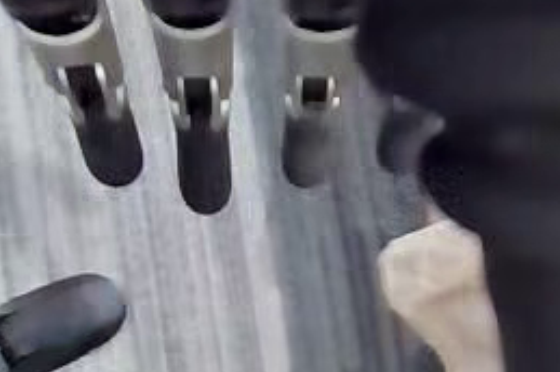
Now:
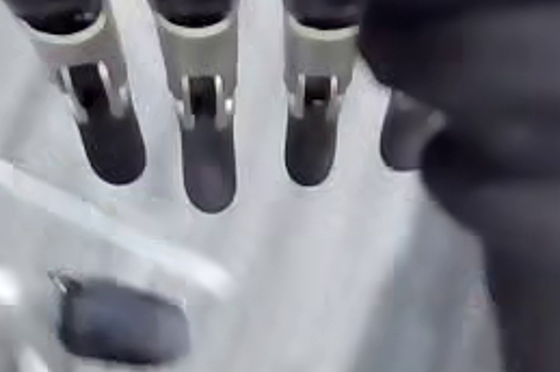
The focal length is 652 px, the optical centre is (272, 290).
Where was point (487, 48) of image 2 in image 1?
on the gripper
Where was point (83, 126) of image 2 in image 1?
on the gripper
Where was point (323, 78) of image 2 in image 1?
on the gripper
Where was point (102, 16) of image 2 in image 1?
on the gripper
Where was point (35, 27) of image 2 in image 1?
on the gripper
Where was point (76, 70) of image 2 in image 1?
on the gripper
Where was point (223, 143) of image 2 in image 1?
on the gripper
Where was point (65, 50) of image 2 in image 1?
on the gripper
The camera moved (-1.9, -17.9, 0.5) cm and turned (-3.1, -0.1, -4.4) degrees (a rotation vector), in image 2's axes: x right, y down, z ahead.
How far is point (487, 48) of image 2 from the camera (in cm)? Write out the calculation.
In image 1: it moves with the camera, so can't triangulate
Estimated depth ≈ 5.5 cm
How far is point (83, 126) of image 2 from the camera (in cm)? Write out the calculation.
In image 1: it moves with the camera, so can't triangulate
Estimated depth ≈ 16.3 cm
